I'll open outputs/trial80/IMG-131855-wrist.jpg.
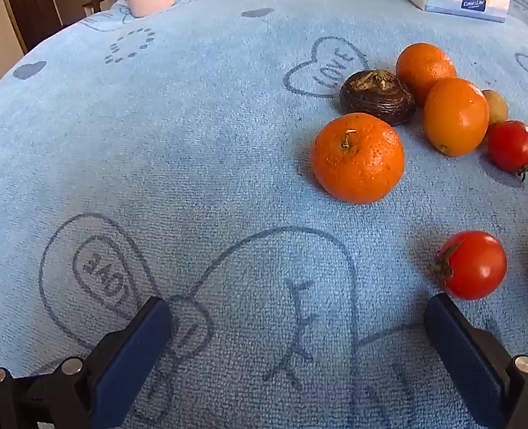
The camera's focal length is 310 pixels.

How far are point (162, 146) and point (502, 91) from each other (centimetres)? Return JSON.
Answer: {"result_cm": 23.3}
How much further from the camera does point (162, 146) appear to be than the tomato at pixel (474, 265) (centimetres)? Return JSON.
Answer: {"result_cm": 7.6}
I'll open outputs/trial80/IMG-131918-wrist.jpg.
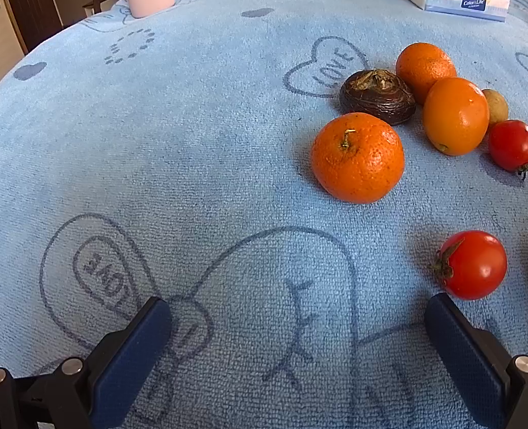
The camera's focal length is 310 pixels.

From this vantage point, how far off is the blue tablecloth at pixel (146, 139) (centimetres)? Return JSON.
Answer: {"result_cm": 16.9}
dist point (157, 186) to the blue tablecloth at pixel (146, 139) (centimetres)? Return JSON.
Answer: {"result_cm": 3.9}
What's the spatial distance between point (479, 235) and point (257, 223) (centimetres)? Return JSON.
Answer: {"result_cm": 8.7}
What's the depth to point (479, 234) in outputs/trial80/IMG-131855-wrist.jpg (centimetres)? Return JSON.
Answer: {"result_cm": 9.2}
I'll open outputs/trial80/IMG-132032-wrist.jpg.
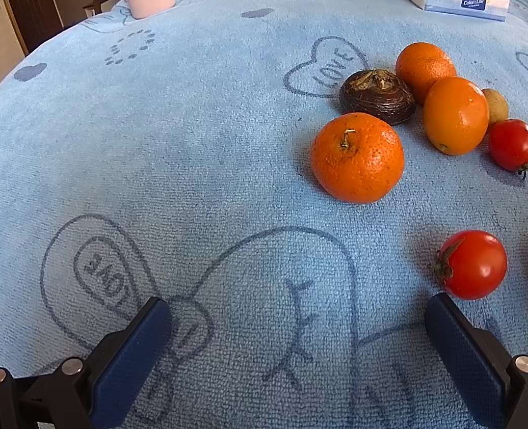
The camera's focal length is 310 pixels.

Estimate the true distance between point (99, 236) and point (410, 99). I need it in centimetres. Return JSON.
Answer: {"result_cm": 17.2}
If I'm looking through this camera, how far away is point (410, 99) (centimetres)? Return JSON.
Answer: {"result_cm": 14.5}
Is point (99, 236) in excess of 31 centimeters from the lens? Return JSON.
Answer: {"result": false}
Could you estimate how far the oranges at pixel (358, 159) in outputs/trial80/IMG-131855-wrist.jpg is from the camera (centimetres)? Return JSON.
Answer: {"result_cm": 11.0}
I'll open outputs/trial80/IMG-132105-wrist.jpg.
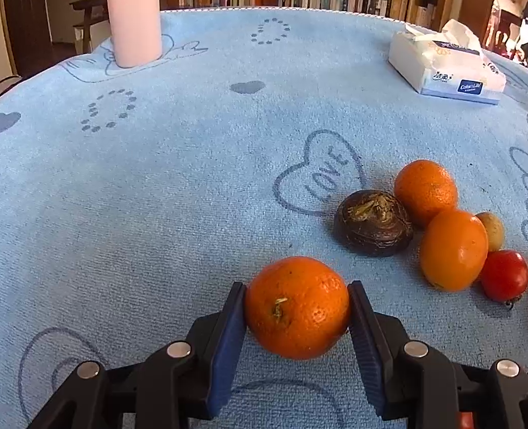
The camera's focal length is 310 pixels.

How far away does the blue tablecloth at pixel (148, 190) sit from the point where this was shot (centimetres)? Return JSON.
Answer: {"result_cm": 18.1}
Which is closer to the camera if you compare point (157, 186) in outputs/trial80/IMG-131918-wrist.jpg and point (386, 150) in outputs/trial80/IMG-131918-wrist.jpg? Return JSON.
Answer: {"result": "point (386, 150) in outputs/trial80/IMG-131918-wrist.jpg"}
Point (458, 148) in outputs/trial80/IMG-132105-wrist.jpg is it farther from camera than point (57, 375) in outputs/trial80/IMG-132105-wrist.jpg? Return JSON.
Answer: {"result": true}
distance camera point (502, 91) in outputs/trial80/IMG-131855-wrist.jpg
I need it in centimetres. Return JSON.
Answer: {"result_cm": 16.6}
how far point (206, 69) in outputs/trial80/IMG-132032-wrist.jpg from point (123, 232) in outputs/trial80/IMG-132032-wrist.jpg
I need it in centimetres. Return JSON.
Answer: {"result_cm": 13.5}
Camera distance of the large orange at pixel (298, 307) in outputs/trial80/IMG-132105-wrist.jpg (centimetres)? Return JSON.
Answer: {"result_cm": 9.6}
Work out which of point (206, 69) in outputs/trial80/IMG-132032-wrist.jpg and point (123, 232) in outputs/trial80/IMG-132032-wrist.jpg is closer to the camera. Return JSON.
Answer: {"result": "point (123, 232) in outputs/trial80/IMG-132032-wrist.jpg"}
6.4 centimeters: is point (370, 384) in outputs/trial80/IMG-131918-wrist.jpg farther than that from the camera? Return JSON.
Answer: {"result": true}
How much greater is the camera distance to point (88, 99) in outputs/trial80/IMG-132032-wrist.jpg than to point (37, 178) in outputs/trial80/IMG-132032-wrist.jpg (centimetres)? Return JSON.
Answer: {"result_cm": 3.9}
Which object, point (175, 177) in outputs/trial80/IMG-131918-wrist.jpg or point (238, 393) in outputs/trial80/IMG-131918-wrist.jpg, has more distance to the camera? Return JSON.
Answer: {"result": "point (175, 177) in outputs/trial80/IMG-131918-wrist.jpg"}
